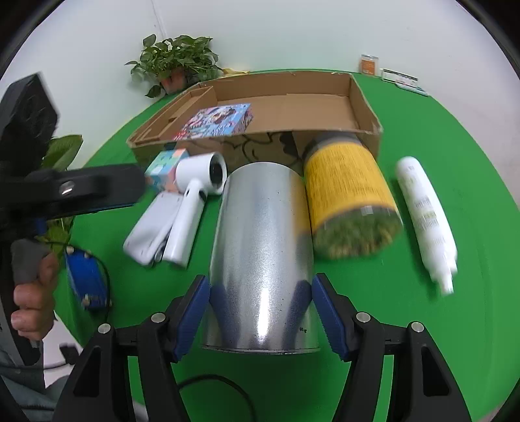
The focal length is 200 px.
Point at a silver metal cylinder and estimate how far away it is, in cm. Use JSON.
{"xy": [260, 246], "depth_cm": 13.2}
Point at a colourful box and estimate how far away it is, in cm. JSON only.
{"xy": [217, 123], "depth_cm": 33.1}
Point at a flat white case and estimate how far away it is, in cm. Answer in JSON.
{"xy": [149, 230], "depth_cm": 22.8}
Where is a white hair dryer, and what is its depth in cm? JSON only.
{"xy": [194, 207], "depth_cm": 22.9}
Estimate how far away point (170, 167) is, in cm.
24.5
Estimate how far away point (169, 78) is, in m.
0.75
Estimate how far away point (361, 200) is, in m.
0.13
